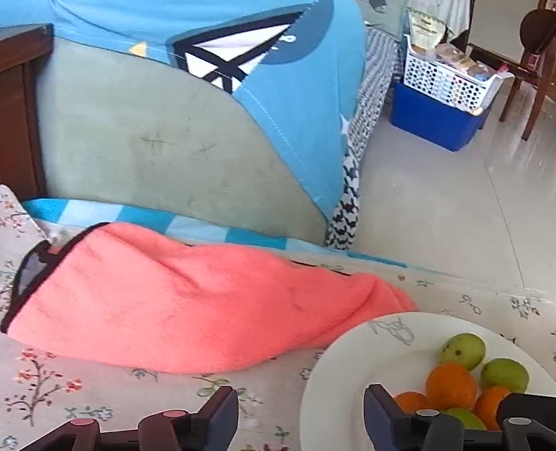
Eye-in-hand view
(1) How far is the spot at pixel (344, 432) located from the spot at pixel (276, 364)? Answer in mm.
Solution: 66 mm.
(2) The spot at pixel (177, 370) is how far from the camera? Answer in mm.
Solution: 241 mm.
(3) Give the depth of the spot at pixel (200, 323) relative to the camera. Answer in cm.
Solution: 25.4 cm.
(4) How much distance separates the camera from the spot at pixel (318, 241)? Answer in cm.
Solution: 41.6 cm.
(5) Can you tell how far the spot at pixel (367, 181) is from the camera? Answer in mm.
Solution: 1244 mm.
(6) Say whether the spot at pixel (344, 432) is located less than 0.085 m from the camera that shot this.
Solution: No.
